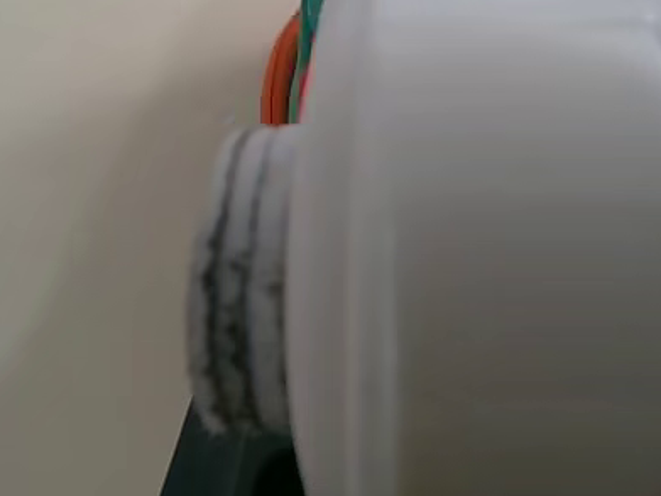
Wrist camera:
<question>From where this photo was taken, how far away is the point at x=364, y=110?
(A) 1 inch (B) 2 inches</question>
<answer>B</answer>
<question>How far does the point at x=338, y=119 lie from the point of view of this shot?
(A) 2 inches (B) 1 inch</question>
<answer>A</answer>
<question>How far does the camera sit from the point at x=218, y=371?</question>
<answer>3 inches</answer>
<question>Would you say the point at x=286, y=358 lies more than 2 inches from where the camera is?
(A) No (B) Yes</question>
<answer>B</answer>
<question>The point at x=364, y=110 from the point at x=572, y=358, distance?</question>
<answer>1 inch</answer>
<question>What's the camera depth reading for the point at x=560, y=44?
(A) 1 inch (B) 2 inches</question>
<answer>B</answer>
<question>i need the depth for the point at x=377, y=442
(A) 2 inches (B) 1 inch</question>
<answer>A</answer>
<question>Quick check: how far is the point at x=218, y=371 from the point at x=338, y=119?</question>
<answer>1 inch</answer>
